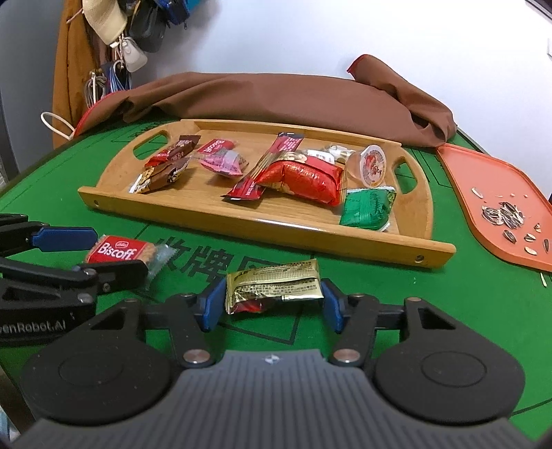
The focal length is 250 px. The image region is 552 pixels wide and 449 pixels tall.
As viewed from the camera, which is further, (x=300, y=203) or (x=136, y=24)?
(x=136, y=24)

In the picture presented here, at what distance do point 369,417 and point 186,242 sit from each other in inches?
7.85

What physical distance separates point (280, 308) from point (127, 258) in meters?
0.111

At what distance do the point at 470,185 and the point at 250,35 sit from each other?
0.933 meters

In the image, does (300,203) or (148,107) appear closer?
(300,203)

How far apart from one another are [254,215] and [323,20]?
0.920m

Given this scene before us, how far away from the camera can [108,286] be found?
0.109 metres

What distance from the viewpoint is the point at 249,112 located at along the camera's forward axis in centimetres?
46.9

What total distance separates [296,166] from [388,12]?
0.896 m

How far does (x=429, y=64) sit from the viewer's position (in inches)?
27.31

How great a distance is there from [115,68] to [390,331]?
1044mm

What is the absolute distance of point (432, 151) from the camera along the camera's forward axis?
43.2 centimetres

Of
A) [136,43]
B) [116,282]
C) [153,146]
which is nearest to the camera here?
[116,282]

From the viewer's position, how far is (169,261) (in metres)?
0.194

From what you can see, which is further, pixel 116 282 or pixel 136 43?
pixel 136 43

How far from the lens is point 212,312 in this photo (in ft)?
0.321

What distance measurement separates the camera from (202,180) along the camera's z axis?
0.276 m

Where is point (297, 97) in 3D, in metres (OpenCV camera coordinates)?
(0.049, -0.244, 0.471)

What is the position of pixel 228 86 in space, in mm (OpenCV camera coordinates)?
(-92, -274, 475)

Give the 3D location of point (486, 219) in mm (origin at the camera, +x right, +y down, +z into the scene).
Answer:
(274, 0, 245)

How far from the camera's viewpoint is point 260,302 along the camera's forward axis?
135 mm

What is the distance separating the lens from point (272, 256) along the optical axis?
0.665 feet

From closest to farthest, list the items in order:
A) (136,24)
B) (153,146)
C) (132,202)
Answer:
(132,202)
(153,146)
(136,24)
